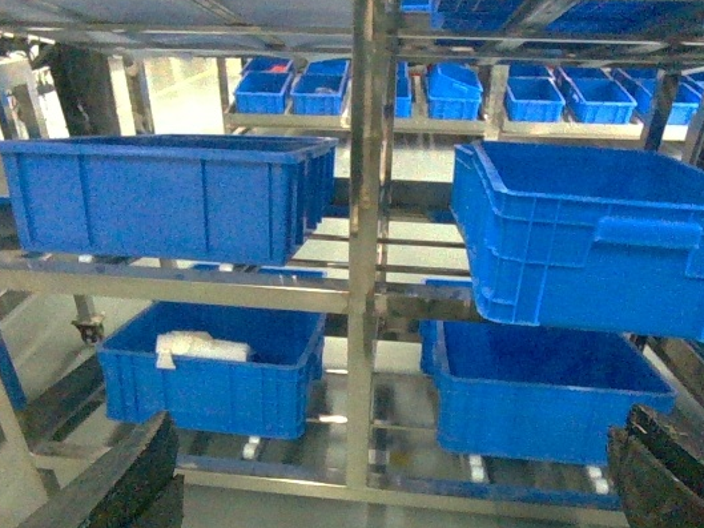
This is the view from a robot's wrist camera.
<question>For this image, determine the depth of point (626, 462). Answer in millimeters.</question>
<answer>97</answer>
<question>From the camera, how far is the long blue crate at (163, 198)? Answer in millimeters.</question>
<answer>819</answer>
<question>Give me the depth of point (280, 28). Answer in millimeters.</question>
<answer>885</answer>
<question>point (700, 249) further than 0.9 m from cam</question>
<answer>No.</answer>
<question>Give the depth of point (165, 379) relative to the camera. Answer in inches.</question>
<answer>41.3</answer>
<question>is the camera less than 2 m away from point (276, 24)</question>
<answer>Yes.</answer>
